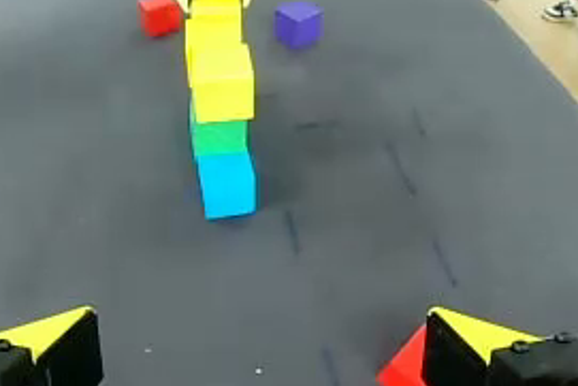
Pick the item nearer the photo's right edge: the red cube at column 163, row 18 or the small purple cube at column 295, row 18?
A: the red cube
B: the small purple cube
B: the small purple cube
To make 'the small purple cube at column 295, row 18 is ___ the camera than the yellow cube at column 225, row 75' false, which would you put in the blank, farther from or closer to?
A: closer to
B: farther from
A: closer to
In this frame rotated by 180 degrees, is the small purple cube at column 295, row 18 to the left or right of the red cube at column 163, row 18?
A: right
B: left
B: left
If a robot cleared objects in order of distance from the camera, farthest first, would the red cube at column 163, row 18 be cleared before the yellow cube at column 225, row 75?
A: no
B: yes
B: yes
